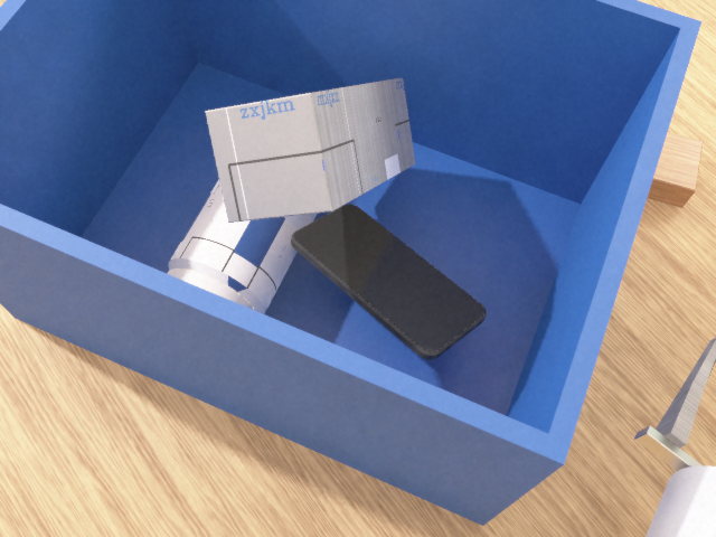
the depth at the box at (310, 149)? Answer in a sentence.
The camera is 439 millimeters from the box at (310, 149).
I'm checking: the spot at pixel (634, 97) further than 1000 millimeters from the camera? Answer yes or no.
no
Can you estimate how far the box at (310, 149) is from the spot at pixel (153, 50)? Tell me briefly.
278 millimeters or so.
Nearer to camera: the phone at (389, 281), or the spot at pixel (674, 125)? Answer in a sentence.
The phone at (389, 281) is closer to the camera.
the spot at pixel (368, 178) or the spot at pixel (161, 16) nearer to camera
Answer in a sentence.
The spot at pixel (368, 178) is in front.
I need to know: is the spot at pixel (407, 468) nearer the camera than the spot at pixel (153, 50) is? Answer yes or no.
yes
